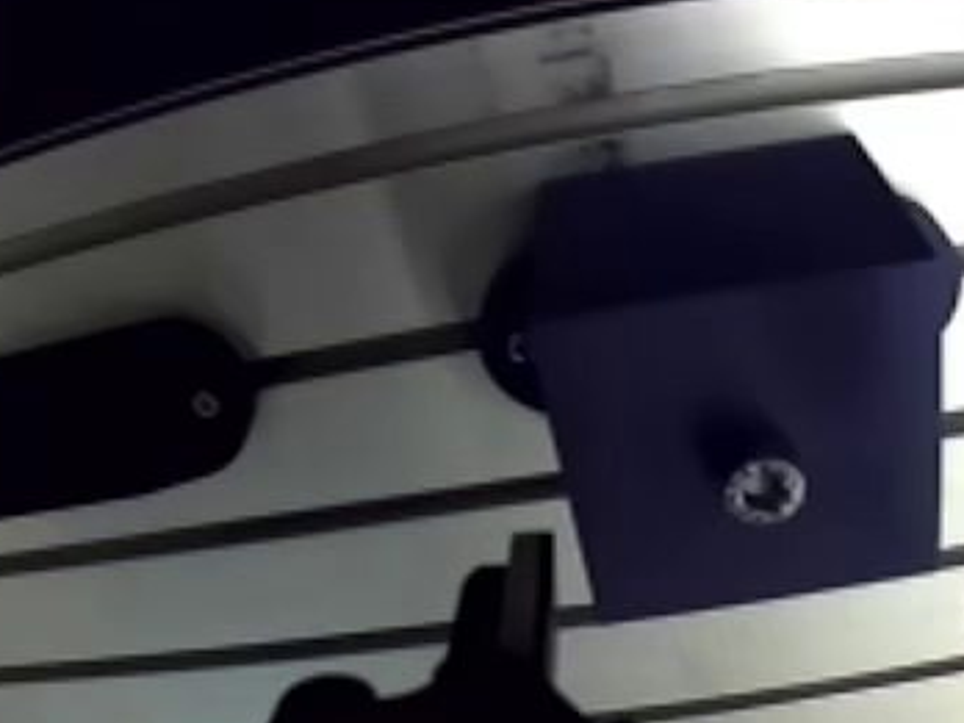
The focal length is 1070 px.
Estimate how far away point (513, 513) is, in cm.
30.0
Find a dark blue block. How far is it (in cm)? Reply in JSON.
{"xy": [746, 331], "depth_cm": 18.6}
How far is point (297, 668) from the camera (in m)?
0.34
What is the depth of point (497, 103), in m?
0.23
